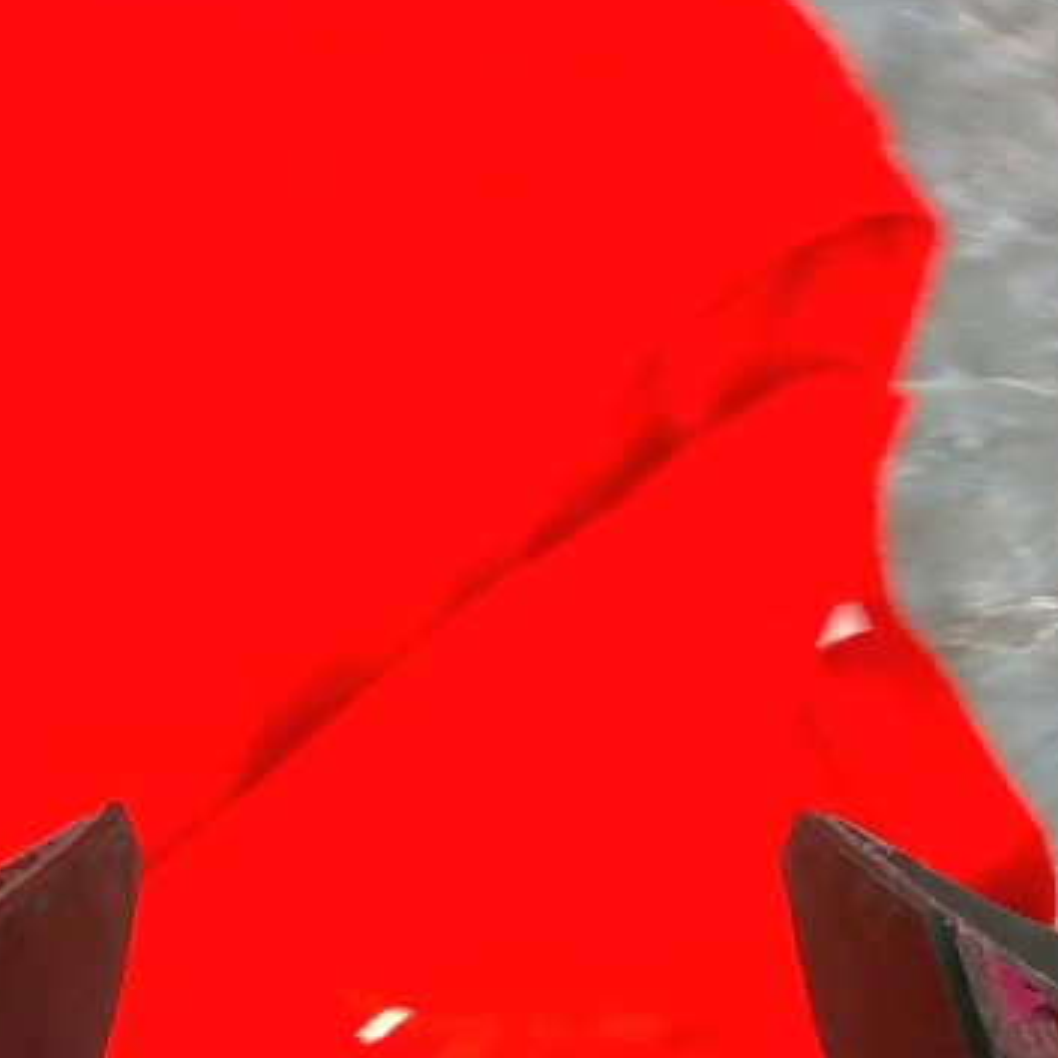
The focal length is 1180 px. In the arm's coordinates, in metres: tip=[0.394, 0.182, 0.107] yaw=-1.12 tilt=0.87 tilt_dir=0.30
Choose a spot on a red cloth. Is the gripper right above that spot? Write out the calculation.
Red cloth: at (295, 406)
Where the gripper would land: (384, 782)
Error right in the image: about -0.018 m
Error up in the image: about 0.073 m
Image right, in the arm's axes = (cos(yaw), sin(yaw)) = (cos(-1.12), sin(-1.12)) = (0.436, -0.900)
Image up, in the arm's axes = (-sin(yaw), cos(yaw)) = (0.900, 0.436)
Move = error right * image right + error up * image up = -0.018 * (0.436, -0.900) + 0.073 * (0.900, 0.436) = (0.058, 0.048) m
Target = tip + move = (0.394, 0.182) + (0.058, 0.048) = (0.452, 0.230) m
Length of the move = sqrt(0.058^2 + 0.048^2) = 0.075 m
Lined up (within 0.02 m)? 0.075 >= 0.02, so no
